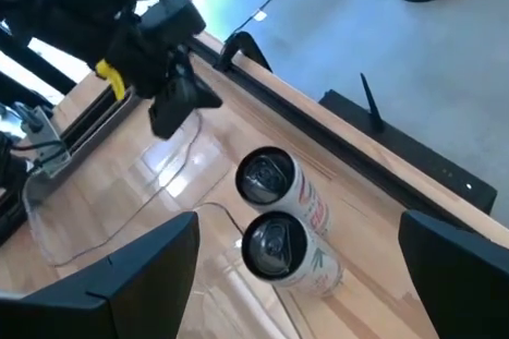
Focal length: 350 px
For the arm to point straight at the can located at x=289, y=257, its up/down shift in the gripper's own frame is 4.1 inches down.
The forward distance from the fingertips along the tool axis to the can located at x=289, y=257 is 5.0 inches.
